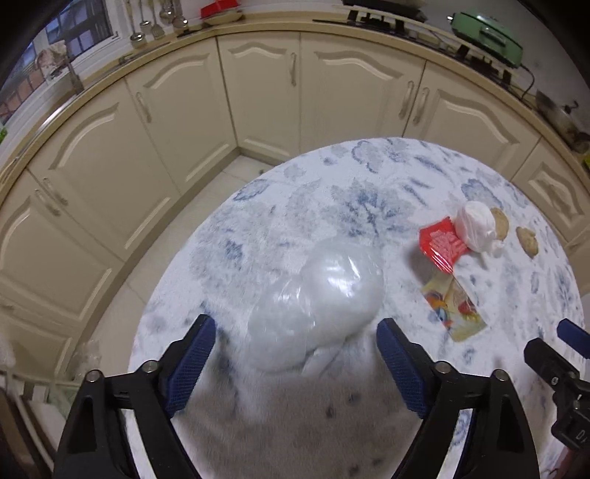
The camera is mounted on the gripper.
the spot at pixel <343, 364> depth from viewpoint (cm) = 12
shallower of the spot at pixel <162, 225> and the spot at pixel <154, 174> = spot at pixel <154, 174>
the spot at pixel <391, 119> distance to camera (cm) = 60
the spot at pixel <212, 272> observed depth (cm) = 15
